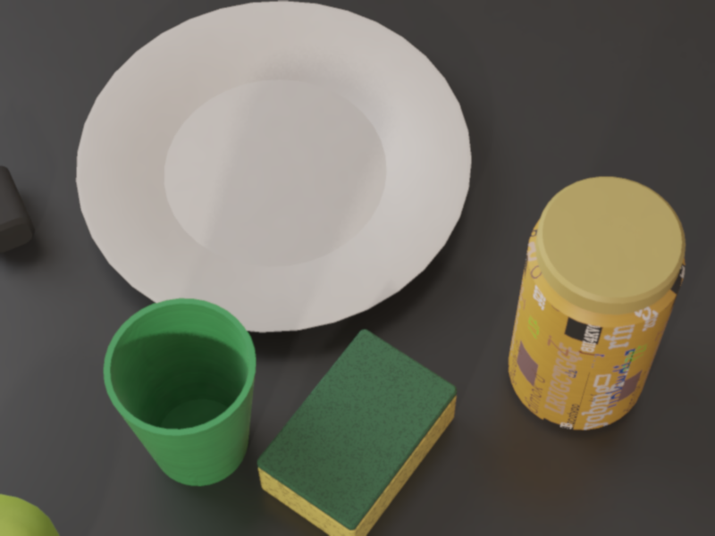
When you look at this picture and think about how far things are from the camera, which would you say is nearer, the plate at (274, 164) or the sponge at (357, 437)?
(A) the plate (B) the sponge
Answer:
(B) the sponge
camera to the jar at (594, 301) longer than camera to the spot at (192, 163)?
(A) No (B) Yes
Answer:
(A) No
What's the z-distance of the cup at (185, 387) from the camera?
(A) 61.2 inches (B) 22.2 inches (C) 43.7 inches (D) 31.1 inches
Answer:
(D) 31.1 inches
